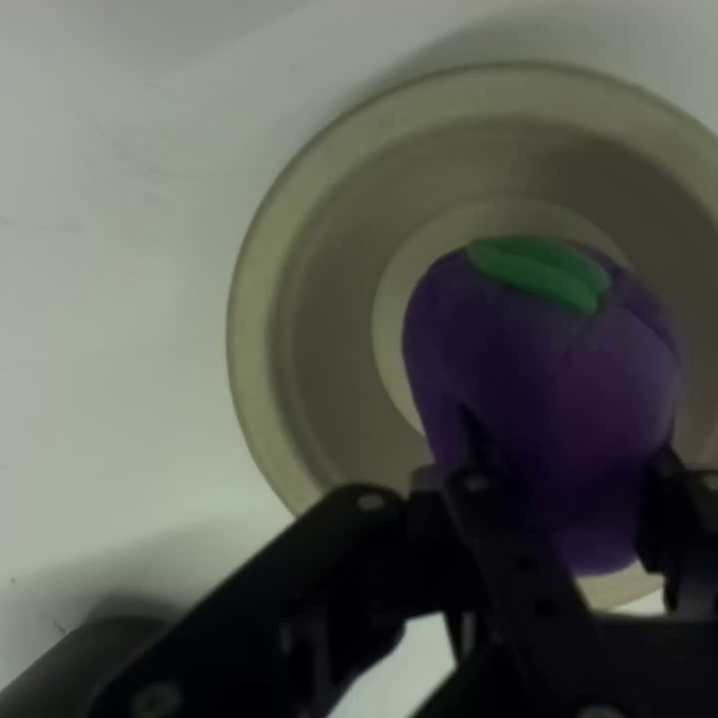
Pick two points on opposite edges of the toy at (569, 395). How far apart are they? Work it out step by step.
Actual size ≈ 6.2 cm
Edge pixels: (424, 276), (648, 460)
Apparent size = sqrt((648 - 424)^2 + (460 - 276)^2) = 290 px
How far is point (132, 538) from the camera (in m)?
0.29
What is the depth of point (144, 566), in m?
0.29
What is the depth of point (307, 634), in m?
0.10
